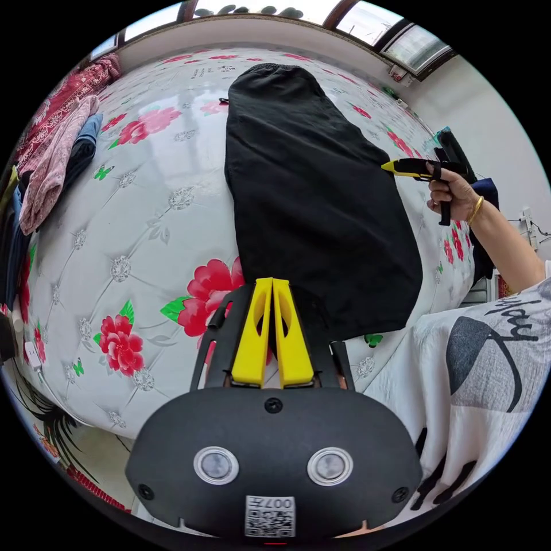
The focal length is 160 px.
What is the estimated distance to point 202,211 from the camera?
0.169 metres

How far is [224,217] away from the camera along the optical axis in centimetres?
17.4

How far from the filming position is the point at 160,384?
0.434 feet

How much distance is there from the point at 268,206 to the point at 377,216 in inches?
6.75

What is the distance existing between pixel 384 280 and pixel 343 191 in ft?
0.464

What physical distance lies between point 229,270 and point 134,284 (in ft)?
0.387

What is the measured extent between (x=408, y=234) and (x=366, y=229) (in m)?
0.109

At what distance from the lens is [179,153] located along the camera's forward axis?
0.168 metres

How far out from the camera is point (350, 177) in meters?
0.210

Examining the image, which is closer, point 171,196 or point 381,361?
point 171,196

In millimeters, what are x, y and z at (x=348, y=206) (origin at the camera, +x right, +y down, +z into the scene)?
(101, -105, 203)

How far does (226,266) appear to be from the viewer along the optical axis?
0.554 feet

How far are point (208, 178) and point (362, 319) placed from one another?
272 mm

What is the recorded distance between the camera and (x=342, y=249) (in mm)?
193

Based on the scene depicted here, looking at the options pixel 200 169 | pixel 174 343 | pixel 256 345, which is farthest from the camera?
pixel 200 169

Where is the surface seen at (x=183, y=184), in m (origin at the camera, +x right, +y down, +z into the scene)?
(-0.121, -0.123, 0.166)

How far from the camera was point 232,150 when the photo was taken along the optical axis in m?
0.183

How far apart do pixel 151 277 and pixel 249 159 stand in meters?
0.196

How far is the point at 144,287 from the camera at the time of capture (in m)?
0.145

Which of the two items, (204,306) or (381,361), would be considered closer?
(204,306)

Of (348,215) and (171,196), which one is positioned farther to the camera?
(348,215)

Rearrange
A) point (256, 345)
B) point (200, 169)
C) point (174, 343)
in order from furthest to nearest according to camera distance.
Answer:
1. point (200, 169)
2. point (174, 343)
3. point (256, 345)

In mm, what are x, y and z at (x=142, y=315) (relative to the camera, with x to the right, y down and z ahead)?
(-152, 40, 141)
